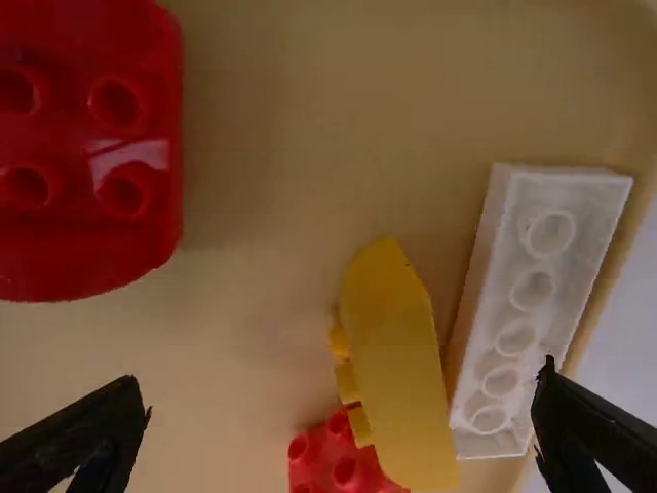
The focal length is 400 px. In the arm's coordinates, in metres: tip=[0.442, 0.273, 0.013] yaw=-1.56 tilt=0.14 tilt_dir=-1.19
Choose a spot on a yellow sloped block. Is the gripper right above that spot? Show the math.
Yellow sloped block: pixel (396, 361)
Where the gripper would land: (329, 344)
Error right in the image ~ 0.013 m
Error up in the image ~ 0.009 m (measured in the arm's xy plane; from this camera angle, the point appears below the landing spot)
Image right, in the arm's axes = (cos(yaw), sin(yaw)) = (cos(-1.56), sin(-1.56)) = (0.011, -1.000)
Image up, in the arm's axes = (-sin(yaw), cos(yaw)) = (1.000, 0.011)
Move = error right * image right + error up * image up = 0.013 * (0.011, -1.000) + 0.009 * (1.000, 0.011) = (0.009, -0.013) m
Goal = tip + move = (0.442, 0.273) + (0.009, -0.013) = (0.451, 0.260) m
Distance to move = sqrt(0.009**2 + (-0.013)**2) = 0.016 m
Lined up (within 0.02 m)? 0.016 < 0.02, so yes
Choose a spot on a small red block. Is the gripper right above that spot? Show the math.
Small red block: pixel (340, 467)
Where the gripper would land: (329, 344)
Error right in the image ~ 0.002 m
Error up in the image ~ -0.036 m
Image right, in the arm's axes = (cos(yaw), sin(yaw)) = (cos(-1.56), sin(-1.56)) = (0.011, -1.000)
Image up, in the arm's axes = (-sin(yaw), cos(yaw)) = (1.000, 0.011)
Move = error right * image right + error up * image up = 0.002 * (0.011, -1.000) + (-0.036) * (1.000, 0.011) = (-0.036, -0.002) m
Goal = tip + move = (0.442, 0.273) + (-0.036, -0.002) = (0.406, 0.271) m
Distance to move = sqrt((-0.036)**2 + (-0.002)**2) = 0.036 m
Lined up (within 0.02 m)? 0.036 >= 0.02, so no
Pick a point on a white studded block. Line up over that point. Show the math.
White studded block: pixel (534, 308)
Where the gripper would land: (329, 344)
Error right in the image ~ 0.057 m
Error up in the image ~ 0.009 m
Image right, in the arm's axes = (cos(yaw), sin(yaw)) = (cos(-1.56), sin(-1.56)) = (0.011, -1.000)
Image up, in the arm's axes = (-sin(yaw), cos(yaw)) = (1.000, 0.011)
Move = error right * image right + error up * image up = 0.057 * (0.011, -1.000) + 0.009 * (1.000, 0.011) = (0.010, -0.057) m
Goal = tip + move = (0.442, 0.273) + (0.010, -0.057) = (0.452, 0.216) m
Distance to move = sqrt(0.010**2 + (-0.057)**2) = 0.058 m
Already lined up (within 0.02 m)? 0.058 >= 0.02, so no
